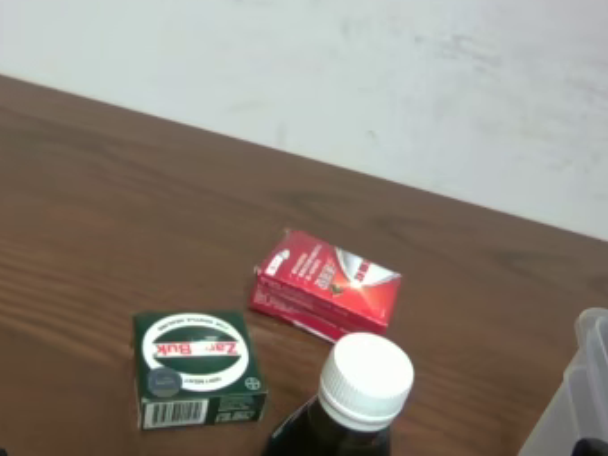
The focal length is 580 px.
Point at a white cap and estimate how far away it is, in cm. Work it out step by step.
Pixel: (369, 372)
Endpoints: (343, 425), (386, 340)
Size in pixels = √((386 - 343)² + (425 - 340)²) = 95 px
Real size ≈ 3.3 cm
Depth = focal length × real size / size in pixels = 580 × 3.3 / 95 = 20.1 cm
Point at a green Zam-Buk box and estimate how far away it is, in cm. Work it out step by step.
Pixel: (202, 388)
Endpoints: (137, 371), (257, 364)
Size in pixels = √((257 - 137)² + (371 - 364)²) = 120 px
Real size ≈ 6.1 cm
Depth = focal length × real size / size in pixels = 580 × 6.1 / 120 = 29.5 cm
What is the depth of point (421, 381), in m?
0.365
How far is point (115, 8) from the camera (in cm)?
54.3
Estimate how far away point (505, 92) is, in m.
0.529
